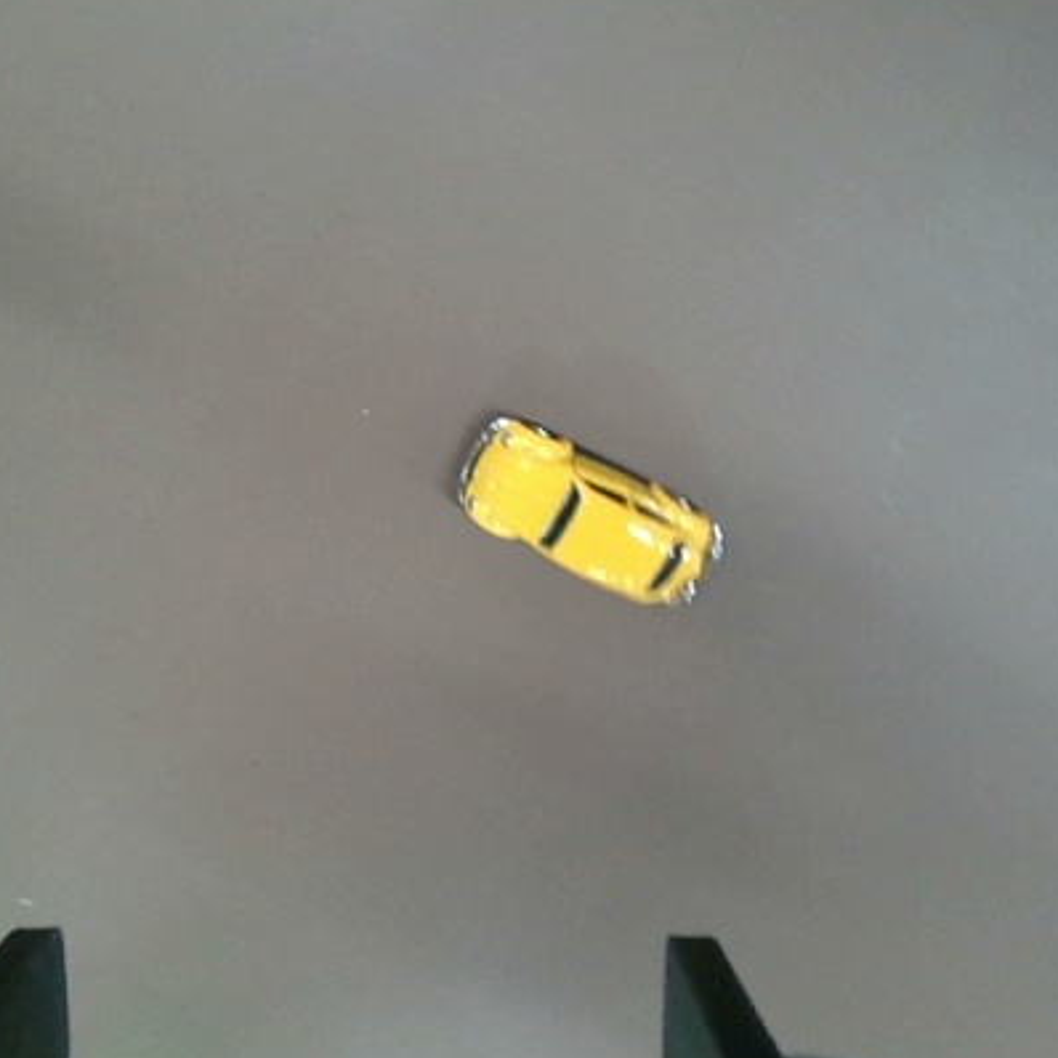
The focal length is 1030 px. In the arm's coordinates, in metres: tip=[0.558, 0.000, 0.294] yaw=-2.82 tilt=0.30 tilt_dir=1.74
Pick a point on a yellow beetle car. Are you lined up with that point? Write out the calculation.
Yellow beetle car: pixel (532, 487)
Where the gripper would land: (440, 438)
Error right in the image ≈ 0.038 m
Error up in the image ≈ -0.013 m
Image right, in the arm's axes = (cos(yaw), sin(yaw)) = (cos(-2.82), sin(-2.82)) = (-0.949, -0.316)
Image up, in the arm's axes = (-sin(yaw), cos(yaw)) = (0.316, -0.949)
Move = error right × image right + error up × image up = 0.038 × (-0.949, -0.316) + (-0.013) × (0.316, -0.949) = (-0.040, 0.000) m
Target = tip + move = (0.558, 0.000) + (-0.040, 0.000) = (0.518, 0.000) m
Length of the move = √((-0.040)² + 0.000²) = 0.040 m
Lined up (within 0.02 m)? 0.040 ≥ 0.02, so no
